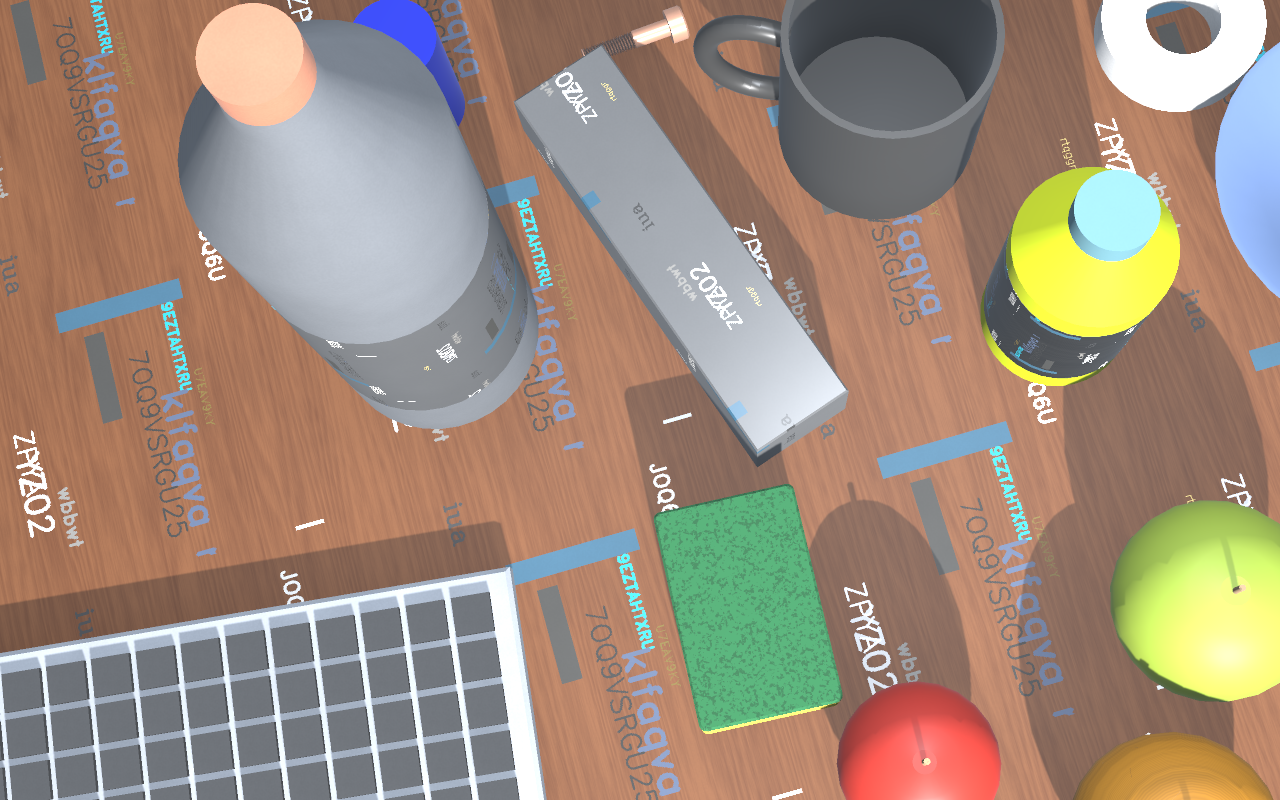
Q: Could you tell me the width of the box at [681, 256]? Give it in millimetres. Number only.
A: 48
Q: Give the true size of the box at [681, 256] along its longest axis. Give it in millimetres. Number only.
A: 186
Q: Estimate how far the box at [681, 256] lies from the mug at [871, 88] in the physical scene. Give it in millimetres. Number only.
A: 123
